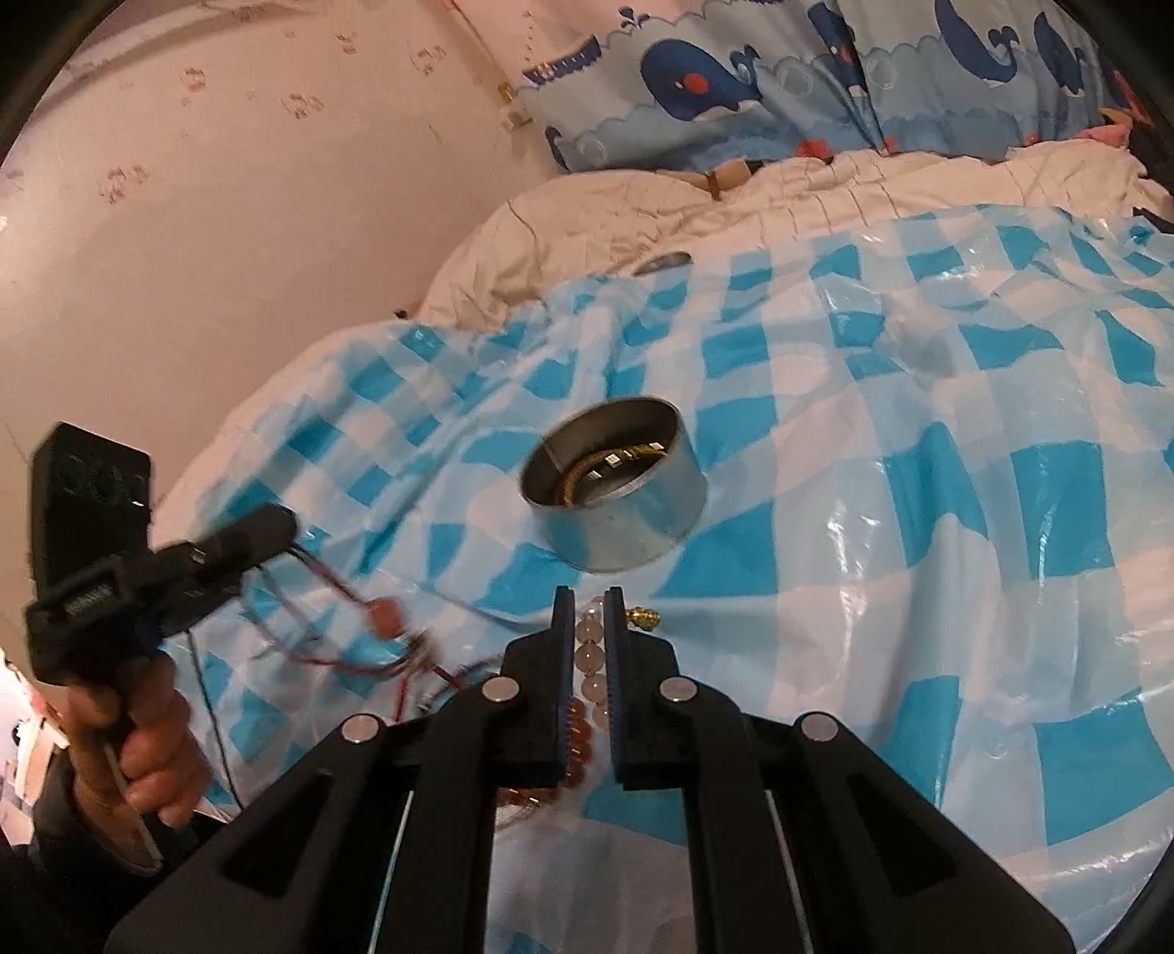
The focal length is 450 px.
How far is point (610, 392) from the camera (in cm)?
38.6
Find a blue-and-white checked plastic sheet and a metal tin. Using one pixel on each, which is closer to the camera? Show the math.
Blue-and-white checked plastic sheet: pixel (927, 412), depth ≈ 15.6 cm
Metal tin: pixel (613, 511), depth ≈ 21.3 cm
Compare the depths: 15.6 < 21.3
Closer: blue-and-white checked plastic sheet
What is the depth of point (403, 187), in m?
0.926
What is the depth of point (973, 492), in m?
0.117
